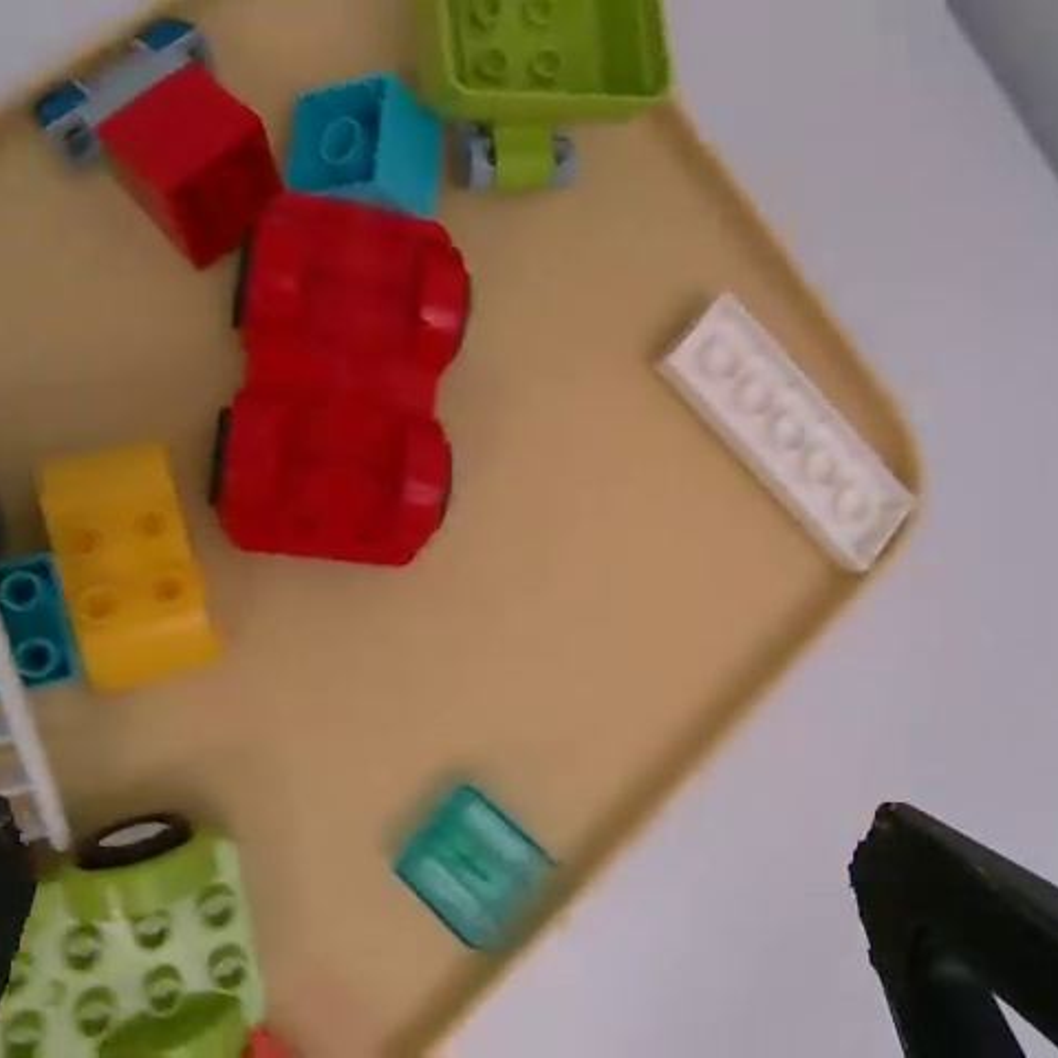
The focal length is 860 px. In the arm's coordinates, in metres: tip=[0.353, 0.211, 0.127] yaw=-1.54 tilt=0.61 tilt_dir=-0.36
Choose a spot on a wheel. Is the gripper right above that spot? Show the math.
Wheel: pixel (139, 838)
Where the gripper would land: (301, 713)
Gap right in the picture ≈ -0.043 m
Gap up in the picture ≈ -0.030 m
Picture right, in the arm's axes = (cos(yaw), sin(yaw)) = (cos(-1.54), sin(-1.54)) = (0.031, -1.000)
Picture up, in the arm's axes = (-sin(yaw), cos(yaw)) = (1.000, 0.031)
Move = gap right × picture right + gap up × picture up = -0.043 × (0.031, -1.000) + (-0.030) × (1.000, 0.031) = (-0.031, 0.042) m
New position = tip + move = (0.353, 0.211) + (-0.031, 0.042) = (0.322, 0.253) m
Distance to move = √((-0.031)² + 0.042²) = 0.052 m
Lined up (within 0.02 m)? 0.052 ≥ 0.02, so no
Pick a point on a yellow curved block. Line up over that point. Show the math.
Yellow curved block: pixel (131, 578)
Where the gripper would land: (301, 713)
Gap right in the picture ≈ -0.045 m
Gap up in the picture ≈ 0.036 m
Picture right, in the arm's axes = (cos(yaw), sin(yaw)) = (cos(-1.54), sin(-1.54)) = (0.031, -1.000)
Picture up, in the arm's axes = (-sin(yaw), cos(yaw)) = (1.000, 0.031)
Move = gap right × picture right + gap up × picture up = -0.045 × (0.031, -1.000) + 0.036 × (1.000, 0.031) = (0.035, 0.046) m
New position = tip + move = (0.353, 0.211) + (0.035, 0.046) = (0.388, 0.257) m
Distance to move = √(0.035² + 0.046²) = 0.058 m
Lined up before moving (within 0.02 m)? 0.058 ≥ 0.02, so no
